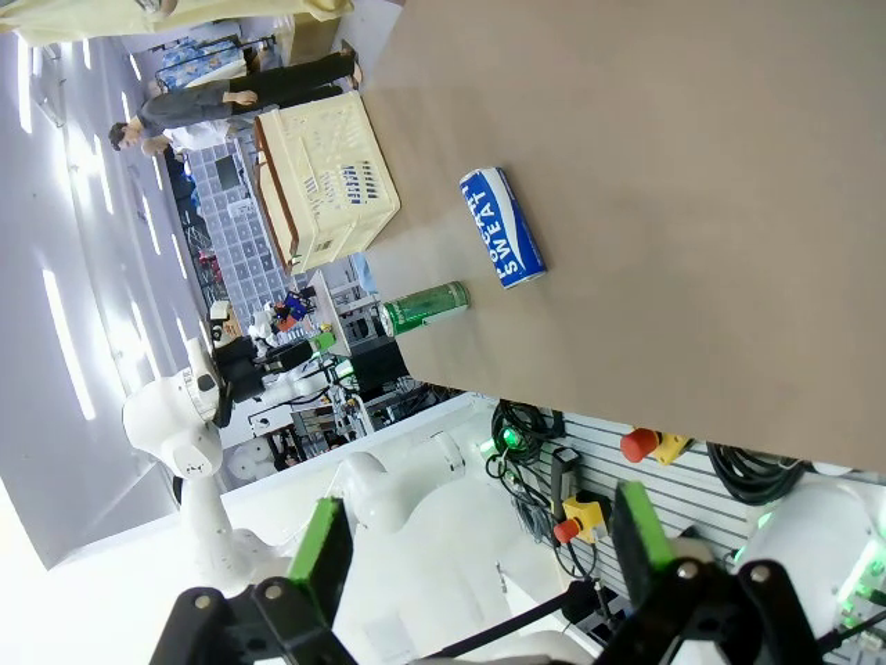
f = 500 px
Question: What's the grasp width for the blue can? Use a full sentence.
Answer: A gripper closing on the blue can needs an opening of about 49 mm.

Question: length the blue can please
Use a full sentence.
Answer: A ruler laid along the blue can would read about 129 mm.

